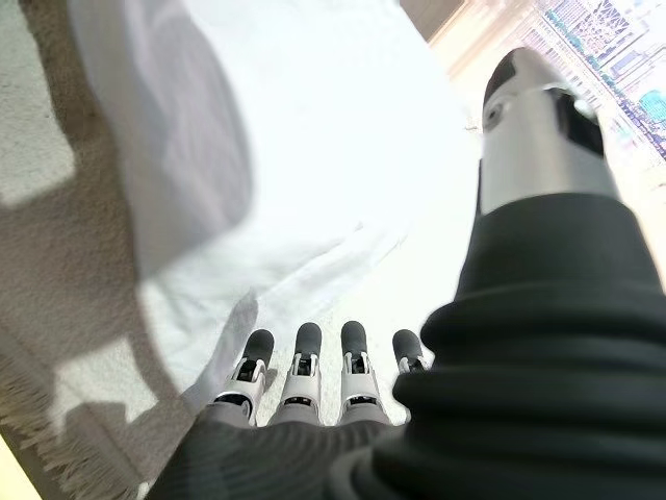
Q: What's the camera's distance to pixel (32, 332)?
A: ~24.1 cm
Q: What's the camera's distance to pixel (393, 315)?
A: ~29.3 cm
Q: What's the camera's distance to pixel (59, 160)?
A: ~27.3 cm
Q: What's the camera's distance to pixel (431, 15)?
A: ~268.0 cm
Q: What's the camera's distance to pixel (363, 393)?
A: ~10.8 cm
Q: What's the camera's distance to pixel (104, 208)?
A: ~27.1 cm
